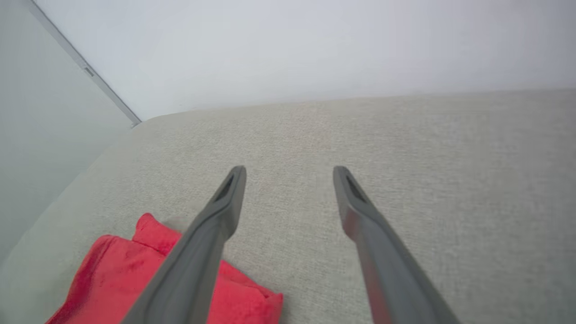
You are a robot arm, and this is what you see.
Point (227, 25) appears at a camera distance of 53.2 cm.
Point (457, 302) appears at a camera distance of 15.3 cm.
Point (465, 211) appears at a camera distance of 19.4 cm.
Point (105, 66) appears at a camera distance of 82.2 cm.
Point (455, 150) appears at a camera distance of 24.2 cm.
Point (349, 131) appears at a camera distance of 31.8 cm.
As far as I can tell, point (284, 191) is 27.1 cm from the camera.
